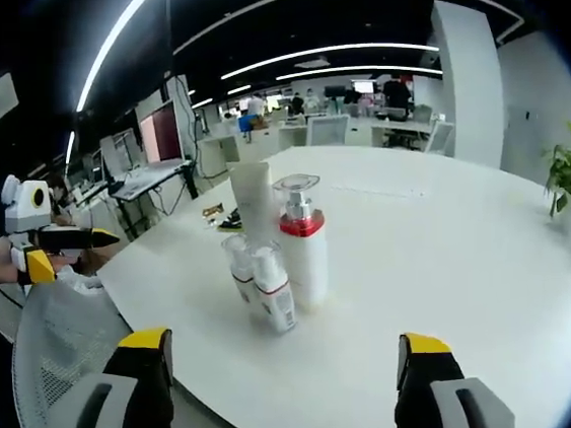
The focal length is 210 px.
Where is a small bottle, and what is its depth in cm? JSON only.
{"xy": [271, 279], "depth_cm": 19.4}
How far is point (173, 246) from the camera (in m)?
0.47
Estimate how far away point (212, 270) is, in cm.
37.3
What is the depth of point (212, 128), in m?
3.36
